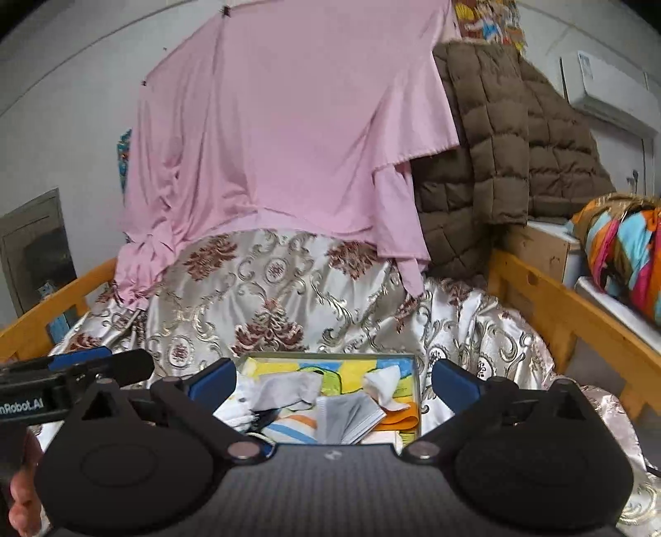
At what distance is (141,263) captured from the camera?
0.843m

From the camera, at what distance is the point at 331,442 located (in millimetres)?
379

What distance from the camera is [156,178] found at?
1015mm

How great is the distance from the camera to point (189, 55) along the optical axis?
86.4cm

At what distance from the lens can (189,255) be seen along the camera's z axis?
2.638 ft

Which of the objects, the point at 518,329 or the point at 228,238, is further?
the point at 228,238

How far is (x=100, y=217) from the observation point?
111.9 centimetres

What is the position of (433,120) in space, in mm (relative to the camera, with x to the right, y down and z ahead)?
(245, -414, 653)

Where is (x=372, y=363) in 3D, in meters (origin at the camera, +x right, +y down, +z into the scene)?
(0.072, 0.147, 0.579)

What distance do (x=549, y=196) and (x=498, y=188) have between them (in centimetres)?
17.1

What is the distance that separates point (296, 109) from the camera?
94.7 cm

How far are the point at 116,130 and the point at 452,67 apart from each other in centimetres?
134.5

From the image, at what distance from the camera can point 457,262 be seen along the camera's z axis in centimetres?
71.8

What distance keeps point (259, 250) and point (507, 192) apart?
59.5cm

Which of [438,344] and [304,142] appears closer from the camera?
[438,344]

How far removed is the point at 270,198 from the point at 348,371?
668 mm

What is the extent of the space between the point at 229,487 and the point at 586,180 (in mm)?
864

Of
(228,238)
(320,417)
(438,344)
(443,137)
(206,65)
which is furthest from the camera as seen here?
(206,65)

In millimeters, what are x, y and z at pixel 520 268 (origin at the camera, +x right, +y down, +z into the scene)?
(378, -39, 542)

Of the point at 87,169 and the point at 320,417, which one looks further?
the point at 87,169

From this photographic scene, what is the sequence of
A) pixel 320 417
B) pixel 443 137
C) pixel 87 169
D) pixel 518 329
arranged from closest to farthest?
1. pixel 320 417
2. pixel 518 329
3. pixel 443 137
4. pixel 87 169

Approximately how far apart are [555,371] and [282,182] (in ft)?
3.122

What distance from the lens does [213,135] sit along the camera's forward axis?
0.975 metres
